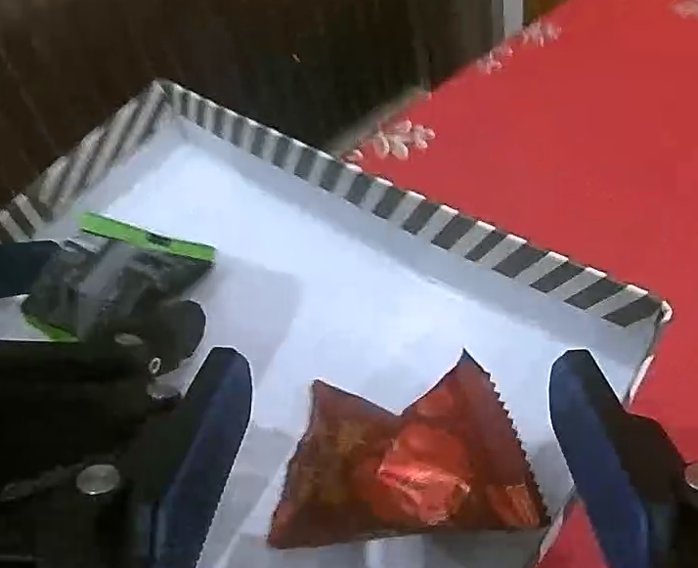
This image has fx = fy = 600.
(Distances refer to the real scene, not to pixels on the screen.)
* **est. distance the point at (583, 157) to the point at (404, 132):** 3 inches
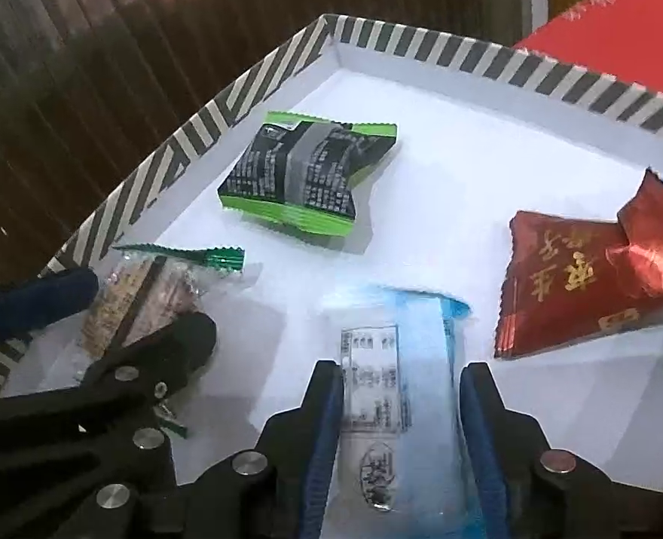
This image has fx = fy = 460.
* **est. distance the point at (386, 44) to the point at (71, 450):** 8 inches
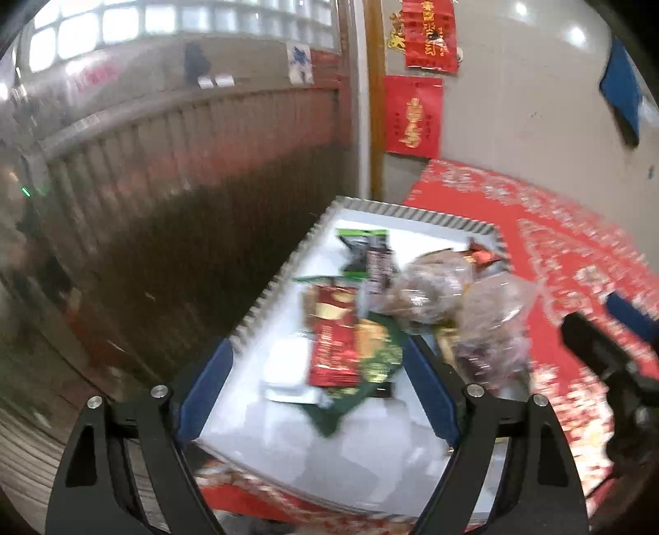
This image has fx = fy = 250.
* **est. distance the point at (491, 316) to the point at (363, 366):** 4 inches
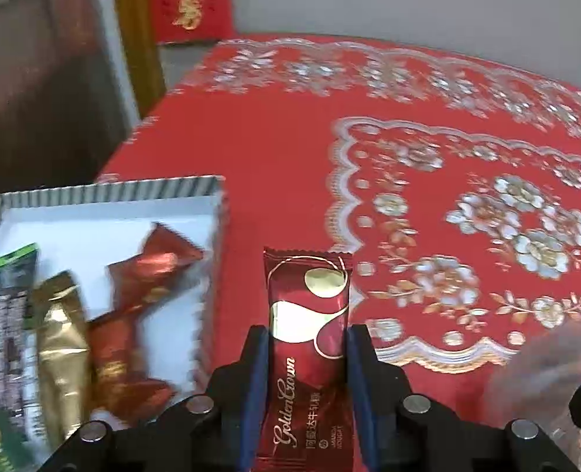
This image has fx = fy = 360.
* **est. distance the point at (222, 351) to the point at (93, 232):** 6 inches
